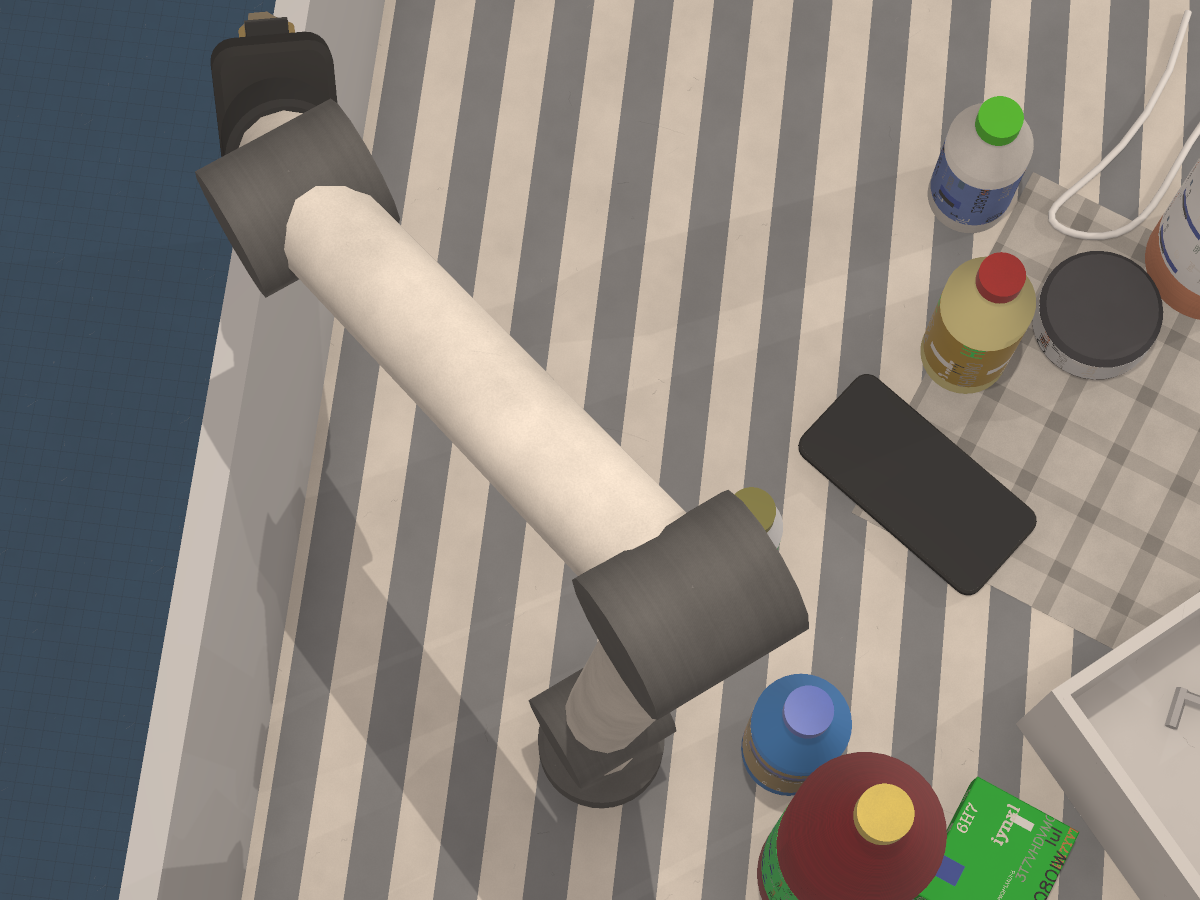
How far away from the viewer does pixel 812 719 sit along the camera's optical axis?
53.37 inches

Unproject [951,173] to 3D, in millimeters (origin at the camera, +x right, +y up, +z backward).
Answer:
(238, 187, -1536)

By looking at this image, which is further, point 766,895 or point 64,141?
point 64,141

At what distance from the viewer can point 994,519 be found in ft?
5.040

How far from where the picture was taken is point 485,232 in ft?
5.256

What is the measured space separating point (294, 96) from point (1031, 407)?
0.683m

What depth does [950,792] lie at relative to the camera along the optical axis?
1.492m

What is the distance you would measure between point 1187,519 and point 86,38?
1.328 metres

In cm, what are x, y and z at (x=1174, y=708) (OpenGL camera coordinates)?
(38.0, -17.1, -149.8)

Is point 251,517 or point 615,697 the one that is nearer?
point 615,697

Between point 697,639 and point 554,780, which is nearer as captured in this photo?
point 697,639

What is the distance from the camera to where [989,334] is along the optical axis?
146.3cm

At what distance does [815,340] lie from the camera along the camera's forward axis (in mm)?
1581

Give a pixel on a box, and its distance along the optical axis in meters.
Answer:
[999,849], 1.454 meters

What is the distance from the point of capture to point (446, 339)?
0.920 metres

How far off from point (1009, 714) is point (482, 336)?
70.4cm

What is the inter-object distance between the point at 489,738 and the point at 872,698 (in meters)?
0.256

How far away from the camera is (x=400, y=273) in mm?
941
